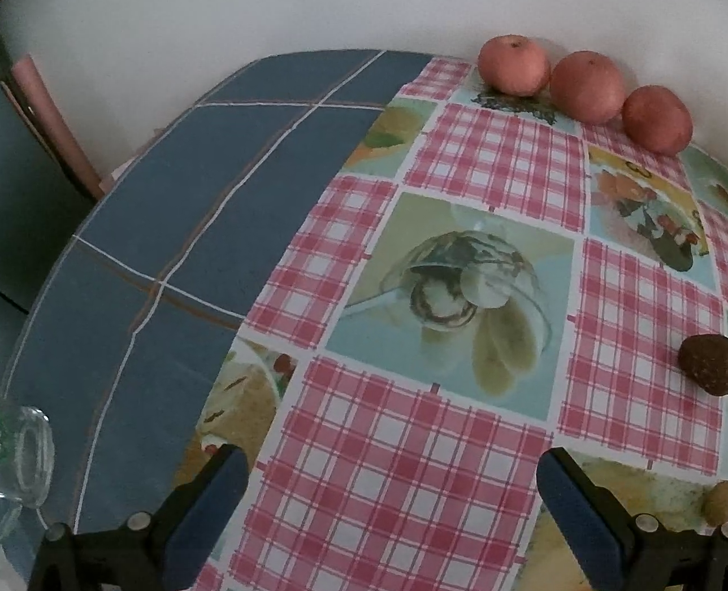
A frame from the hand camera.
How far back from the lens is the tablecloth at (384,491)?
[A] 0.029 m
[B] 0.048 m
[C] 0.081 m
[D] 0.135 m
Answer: D
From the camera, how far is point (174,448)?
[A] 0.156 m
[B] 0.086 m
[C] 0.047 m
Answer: A
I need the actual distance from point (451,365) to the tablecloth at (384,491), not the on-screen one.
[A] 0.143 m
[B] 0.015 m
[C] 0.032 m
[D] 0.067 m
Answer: D
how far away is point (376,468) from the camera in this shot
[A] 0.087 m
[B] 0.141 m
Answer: B
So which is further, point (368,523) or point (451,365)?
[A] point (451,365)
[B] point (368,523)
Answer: A
